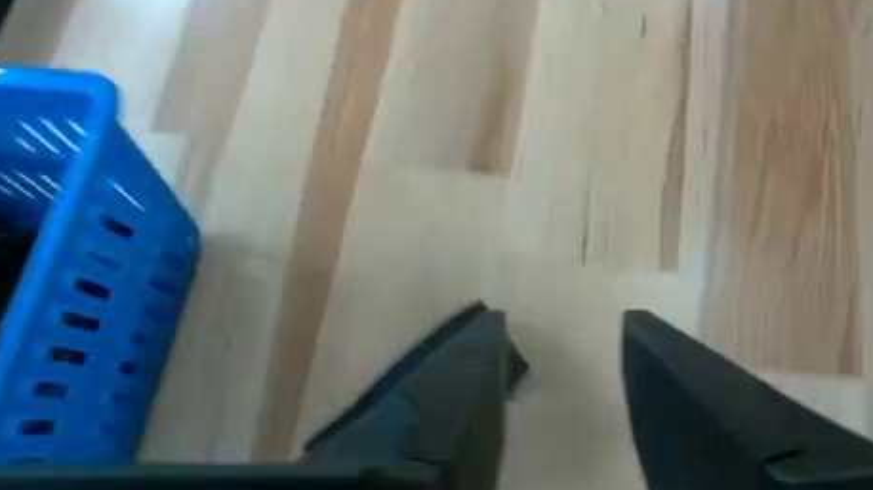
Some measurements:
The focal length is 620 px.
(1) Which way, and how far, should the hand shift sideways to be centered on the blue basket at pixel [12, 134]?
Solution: 0.127 m left to line up with the blue basket at pixel [12, 134].
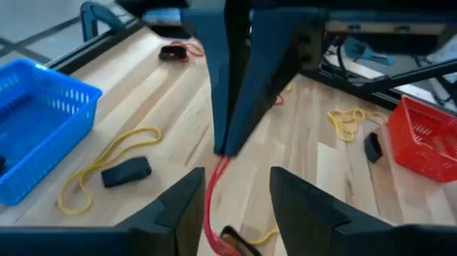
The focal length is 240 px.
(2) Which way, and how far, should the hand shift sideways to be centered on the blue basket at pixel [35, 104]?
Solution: 0.250 m left to line up with the blue basket at pixel [35, 104].
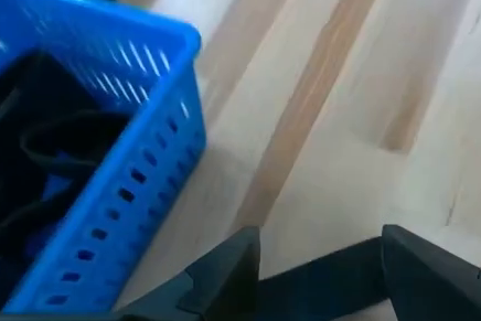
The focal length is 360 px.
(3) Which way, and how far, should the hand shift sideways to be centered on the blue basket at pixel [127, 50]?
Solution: 0.070 m left to line up with the blue basket at pixel [127, 50].
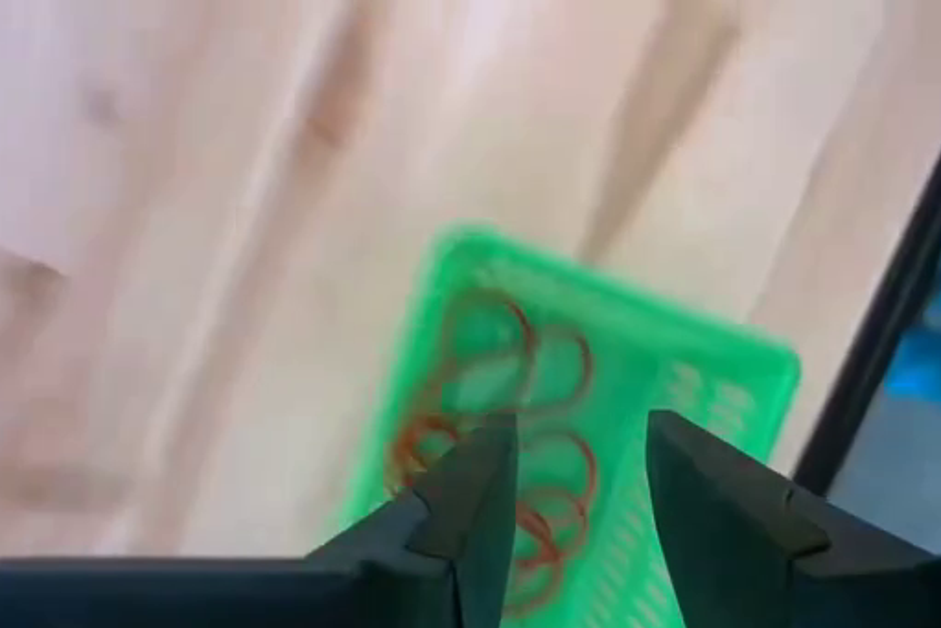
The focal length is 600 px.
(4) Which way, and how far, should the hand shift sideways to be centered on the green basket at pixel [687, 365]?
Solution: 0.044 m right to line up with the green basket at pixel [687, 365].
